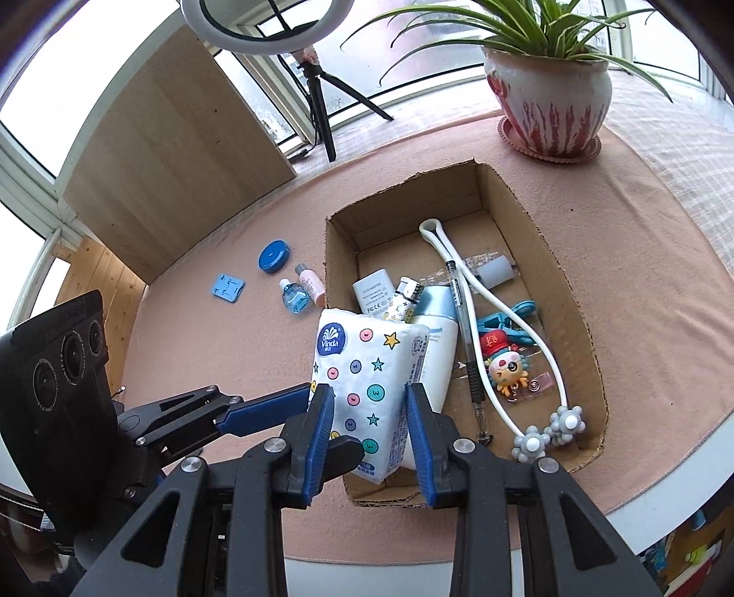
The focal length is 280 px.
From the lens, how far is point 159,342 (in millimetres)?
467

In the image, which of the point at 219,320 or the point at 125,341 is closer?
the point at 219,320

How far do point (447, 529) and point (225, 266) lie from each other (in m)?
0.491

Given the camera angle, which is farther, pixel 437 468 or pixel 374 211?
pixel 374 211

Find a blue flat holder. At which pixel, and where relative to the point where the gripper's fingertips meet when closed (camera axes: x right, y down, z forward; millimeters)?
(226, 288), offset (-225, -85, 276)

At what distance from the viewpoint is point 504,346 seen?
0.190m

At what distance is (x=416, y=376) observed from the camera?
12.0 centimetres

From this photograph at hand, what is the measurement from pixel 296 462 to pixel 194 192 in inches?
23.62

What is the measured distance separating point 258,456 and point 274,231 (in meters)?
0.410

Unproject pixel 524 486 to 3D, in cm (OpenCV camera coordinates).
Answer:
(4.5, 4.8, 6.2)

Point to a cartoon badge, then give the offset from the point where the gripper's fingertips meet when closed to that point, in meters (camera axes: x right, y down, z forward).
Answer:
[505,363], offset (0.095, -0.006, 0.052)

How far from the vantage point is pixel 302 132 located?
0.488m

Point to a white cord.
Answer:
[464,280]

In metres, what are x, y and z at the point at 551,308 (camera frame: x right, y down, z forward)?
(0.137, -0.008, 0.180)

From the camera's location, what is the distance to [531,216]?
24.9 centimetres

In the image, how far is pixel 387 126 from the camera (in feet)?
1.436

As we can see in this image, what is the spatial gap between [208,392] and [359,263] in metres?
0.208

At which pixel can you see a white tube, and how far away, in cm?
(436,335), 20.7 cm

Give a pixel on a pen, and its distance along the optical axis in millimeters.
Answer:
(468, 349), 201 millimeters

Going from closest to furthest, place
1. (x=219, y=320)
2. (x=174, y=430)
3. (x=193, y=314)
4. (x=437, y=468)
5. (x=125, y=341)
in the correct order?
(x=437, y=468) → (x=174, y=430) → (x=219, y=320) → (x=193, y=314) → (x=125, y=341)

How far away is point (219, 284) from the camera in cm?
41.9

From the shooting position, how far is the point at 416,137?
0.380 m
